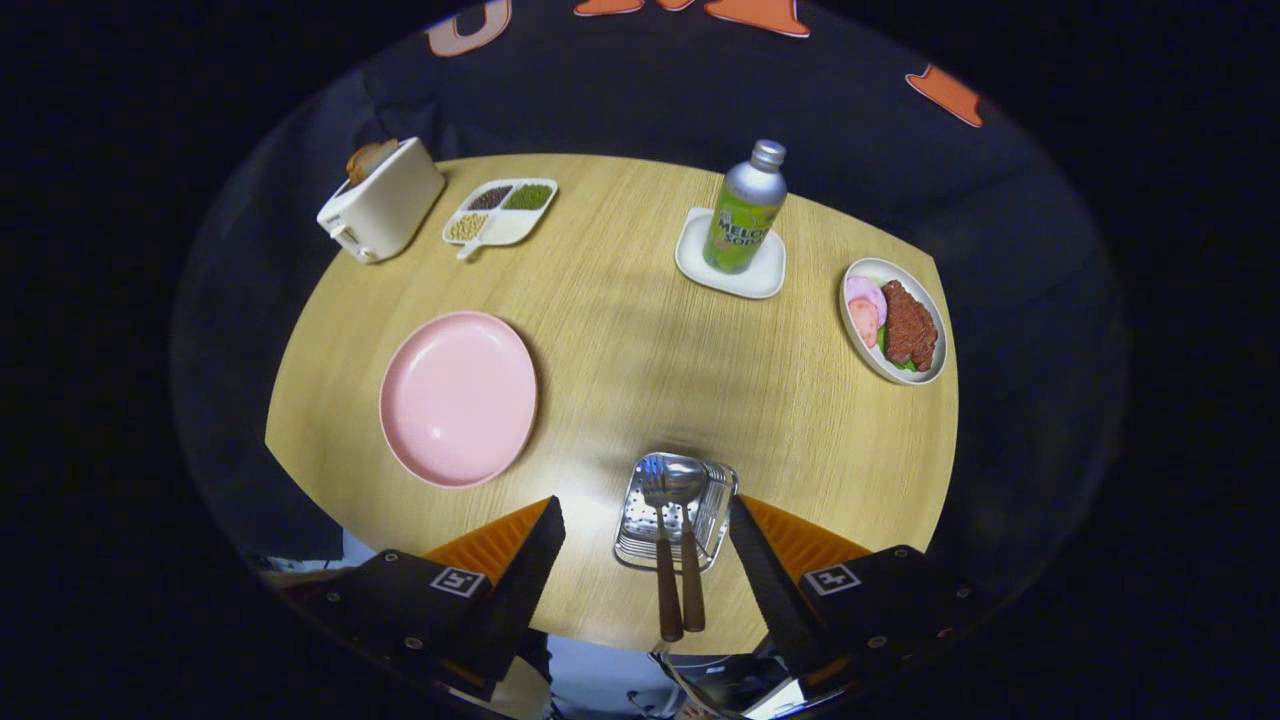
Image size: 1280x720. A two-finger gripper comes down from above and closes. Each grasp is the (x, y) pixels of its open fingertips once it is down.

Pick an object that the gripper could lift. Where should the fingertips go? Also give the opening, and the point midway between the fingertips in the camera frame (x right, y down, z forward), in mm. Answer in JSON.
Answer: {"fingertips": [[722, 159], [801, 185]], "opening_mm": 71, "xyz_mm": [96, -195, 213]}

